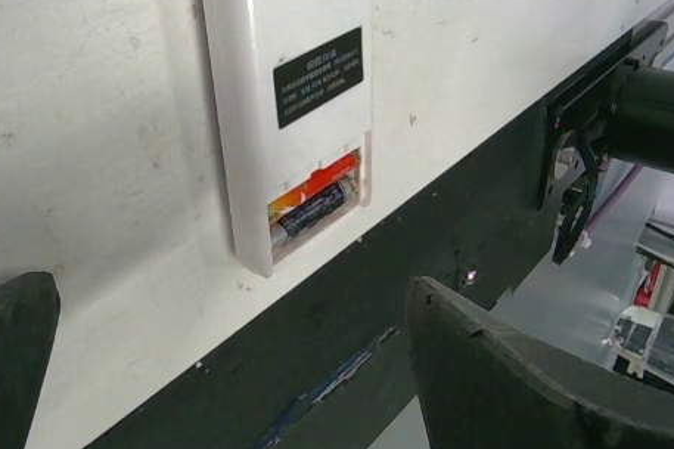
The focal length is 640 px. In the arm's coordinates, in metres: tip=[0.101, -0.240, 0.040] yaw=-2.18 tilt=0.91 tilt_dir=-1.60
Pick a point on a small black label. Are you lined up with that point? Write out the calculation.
Small black label: pixel (320, 73)
Spot straight below the gripper: (139, 239)
Gap right in the image: about 0.049 m
Gap up in the image: about 0.039 m
Image right, in the arm's axes = (cos(yaw), sin(yaw)) = (cos(-2.18), sin(-2.18)) = (-0.572, -0.820)
Image up, in the arm's axes = (-sin(yaw), cos(yaw)) = (0.820, -0.572)
Move = gap right * image right + gap up * image up = 0.049 * (-0.572, -0.820) + 0.039 * (0.820, -0.572) = (0.004, -0.062) m
Target = tip + move = (0.101, -0.240) + (0.004, -0.062) = (0.105, -0.302) m
Distance to move = sqrt(0.004^2 + (-0.062)^2) = 0.062 m
Lined up (within 0.02 m)? 0.062 >= 0.02, so no
